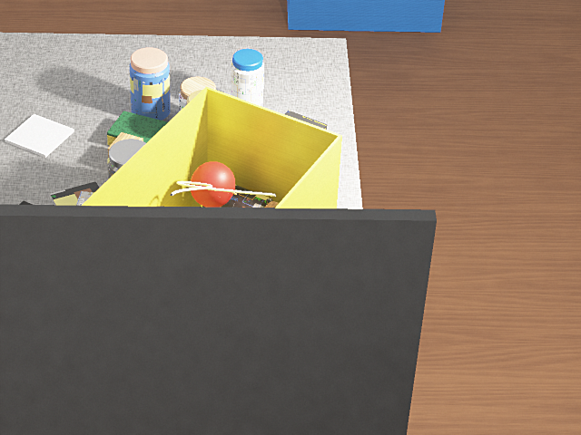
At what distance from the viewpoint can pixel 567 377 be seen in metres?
3.18

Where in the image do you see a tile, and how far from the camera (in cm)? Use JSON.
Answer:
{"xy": [39, 135], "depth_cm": 257.6}

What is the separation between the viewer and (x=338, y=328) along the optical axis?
175.5cm

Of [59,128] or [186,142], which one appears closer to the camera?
[186,142]

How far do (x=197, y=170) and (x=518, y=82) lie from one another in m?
1.95

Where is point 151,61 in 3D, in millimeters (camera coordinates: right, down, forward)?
(-258, -289, 2559)

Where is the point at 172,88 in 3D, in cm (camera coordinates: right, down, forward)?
(-23.2, -25.4, 271.5)

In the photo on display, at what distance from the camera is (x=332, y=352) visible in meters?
1.78

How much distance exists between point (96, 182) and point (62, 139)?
0.14 metres

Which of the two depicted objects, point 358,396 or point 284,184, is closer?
point 358,396

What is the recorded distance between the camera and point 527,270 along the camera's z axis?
344.4 cm

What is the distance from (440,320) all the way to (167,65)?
3.511 ft

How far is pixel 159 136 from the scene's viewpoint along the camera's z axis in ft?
7.37

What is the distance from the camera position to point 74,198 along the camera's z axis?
2452 mm

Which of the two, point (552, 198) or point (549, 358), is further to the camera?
point (552, 198)

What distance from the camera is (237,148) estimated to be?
94.13 inches

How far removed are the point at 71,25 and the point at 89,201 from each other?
2.19 meters

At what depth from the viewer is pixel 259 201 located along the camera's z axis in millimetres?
2353
